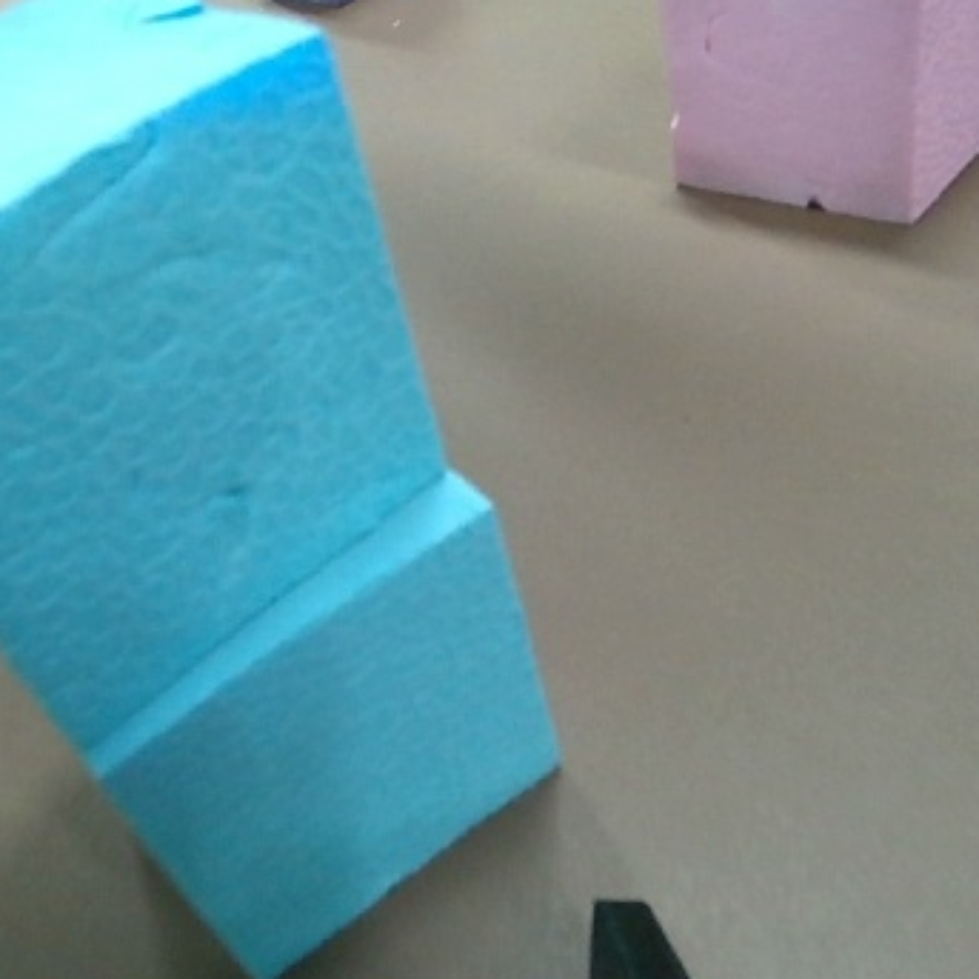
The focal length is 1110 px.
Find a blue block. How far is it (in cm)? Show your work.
Position in the image: (372, 717)
Edges: (170, 869), (521, 606)
Span in the image = sqrt((521 - 170)**2 + (869 - 606)**2) = 439 px
Actual span ~ 6.1 cm
Distance from the camera = focal length * actual span / span in the image = 1110 * 6.1 / 439 = 15.4 cm
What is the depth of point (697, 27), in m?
0.268
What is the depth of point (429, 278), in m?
0.305
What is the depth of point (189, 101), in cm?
10.4
